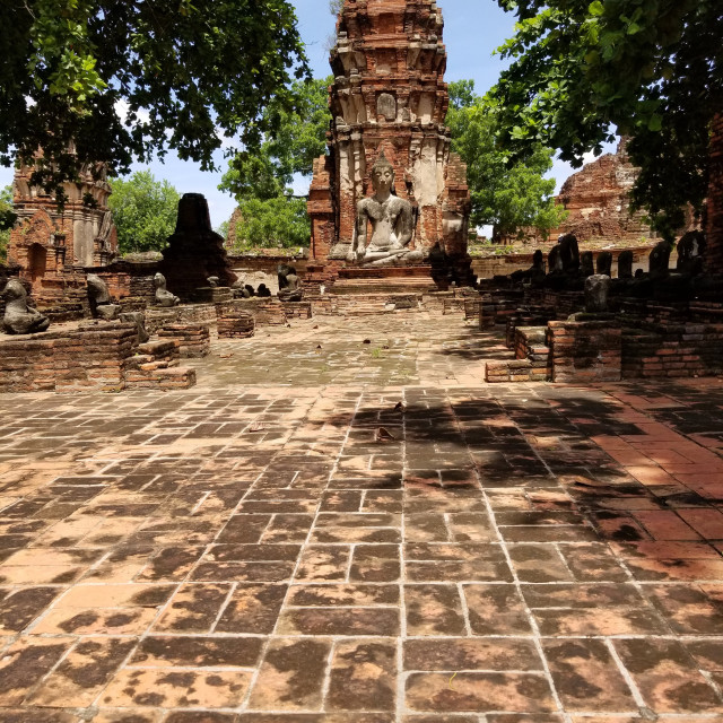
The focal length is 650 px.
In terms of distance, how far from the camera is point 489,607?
235cm

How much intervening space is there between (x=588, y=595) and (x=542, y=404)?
3267mm

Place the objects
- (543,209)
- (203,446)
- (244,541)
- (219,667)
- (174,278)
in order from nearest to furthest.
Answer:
(219,667), (244,541), (203,446), (174,278), (543,209)

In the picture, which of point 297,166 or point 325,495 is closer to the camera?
point 325,495

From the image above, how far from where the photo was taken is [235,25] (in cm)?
1073

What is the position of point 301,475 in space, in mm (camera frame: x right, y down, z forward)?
(-365, 686, 3902)

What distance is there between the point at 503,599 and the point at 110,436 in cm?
350

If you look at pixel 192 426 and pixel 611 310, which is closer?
pixel 192 426

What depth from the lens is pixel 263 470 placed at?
13.2 feet

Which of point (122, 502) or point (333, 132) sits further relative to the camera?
point (333, 132)

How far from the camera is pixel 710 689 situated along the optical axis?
6.11 ft

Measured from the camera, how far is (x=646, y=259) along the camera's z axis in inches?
1184

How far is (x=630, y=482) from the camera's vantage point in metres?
3.55

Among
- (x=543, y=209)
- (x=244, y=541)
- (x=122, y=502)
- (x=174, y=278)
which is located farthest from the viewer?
(x=543, y=209)

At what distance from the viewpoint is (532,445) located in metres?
4.34

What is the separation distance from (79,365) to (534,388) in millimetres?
4810

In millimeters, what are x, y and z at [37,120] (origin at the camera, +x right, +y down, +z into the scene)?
(-5644, -4206, 11266)

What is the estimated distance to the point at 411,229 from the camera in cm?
1883

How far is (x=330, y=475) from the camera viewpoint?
389 centimetres

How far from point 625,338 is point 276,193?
98.1 feet

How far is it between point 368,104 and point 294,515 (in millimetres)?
19678

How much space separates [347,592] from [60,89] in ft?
22.7

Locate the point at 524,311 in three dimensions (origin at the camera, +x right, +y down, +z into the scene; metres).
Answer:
(2.64, -0.81, 10.45)
